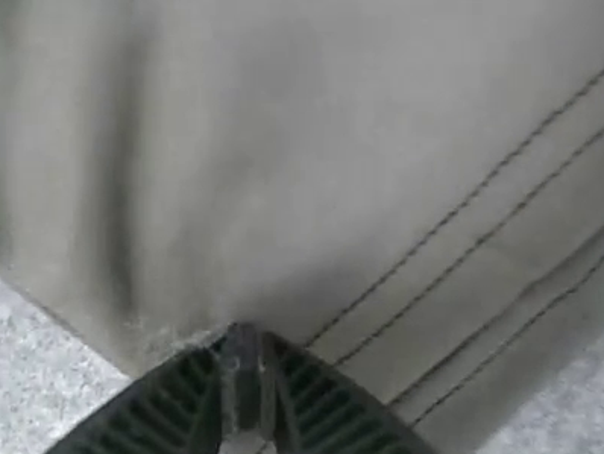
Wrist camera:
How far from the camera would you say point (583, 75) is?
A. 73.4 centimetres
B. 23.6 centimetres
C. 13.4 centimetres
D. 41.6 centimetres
C.

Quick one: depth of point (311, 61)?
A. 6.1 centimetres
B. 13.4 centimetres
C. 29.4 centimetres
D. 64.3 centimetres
B.

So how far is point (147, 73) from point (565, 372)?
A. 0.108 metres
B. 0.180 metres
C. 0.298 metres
A.

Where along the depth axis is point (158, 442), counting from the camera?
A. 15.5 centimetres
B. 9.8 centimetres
B.

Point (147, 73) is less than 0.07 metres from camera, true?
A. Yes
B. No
B.

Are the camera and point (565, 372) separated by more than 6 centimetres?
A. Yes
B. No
A.

